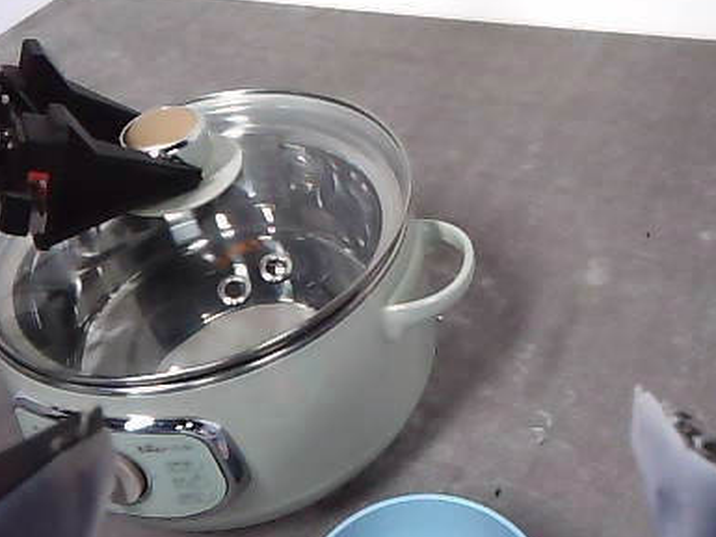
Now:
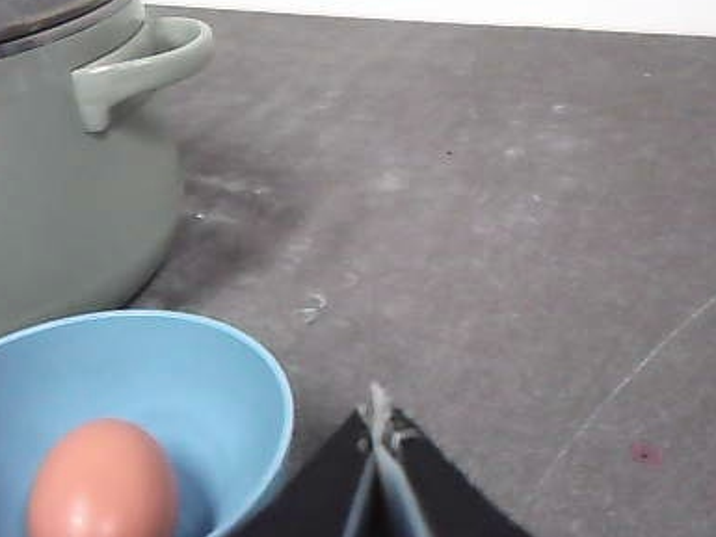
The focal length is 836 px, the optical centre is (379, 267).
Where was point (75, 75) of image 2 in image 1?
[384, 310]
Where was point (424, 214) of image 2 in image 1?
[629, 317]
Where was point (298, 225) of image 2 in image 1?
[521, 326]
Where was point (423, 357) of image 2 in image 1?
[635, 487]
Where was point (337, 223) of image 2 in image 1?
[554, 325]
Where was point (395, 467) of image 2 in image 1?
on the gripper
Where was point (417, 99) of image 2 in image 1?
[615, 157]
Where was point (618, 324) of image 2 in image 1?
out of view
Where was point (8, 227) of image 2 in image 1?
[340, 419]
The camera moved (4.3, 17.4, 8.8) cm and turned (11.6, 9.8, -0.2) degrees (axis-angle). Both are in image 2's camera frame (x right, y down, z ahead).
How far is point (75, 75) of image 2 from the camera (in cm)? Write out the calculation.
Match in image 1: (384, 310)
Lens distortion: small
Corrected for the turn = (384, 310) rotated by (-11.6, -9.8, 0.2) degrees = (237, 486)
Shift in y = 486 - 75 = 411 px
Pixels from centre = 486 - 267 = 219 px
Depth = (focal length · move down - pixels from centre · move ahead) / shift = (836 · 17.4 - 219 · 8.8) / 411 = (14546.4 - 1927.2) / 411 = 12619.2 / 411 = 30.7 cm
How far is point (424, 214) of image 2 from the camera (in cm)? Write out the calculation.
Match in image 1: (629, 317)
Lens distortion: small
Corrected for the turn = (629, 317) rotated by (-11.6, -9.8, 0.2) degrees = (484, 487)
Shift in y = 487 - 214 = 273 px
Pixels from centre = 487 - 267 = 220 px
Depth = (focal length · move down - pixels from centre · move ahead) / shift = (836 · 17.4 - 220 · 8.8) / 273 = (14546.4 - 1936) / 273 = 12610.4 / 273 = 46.2 cm
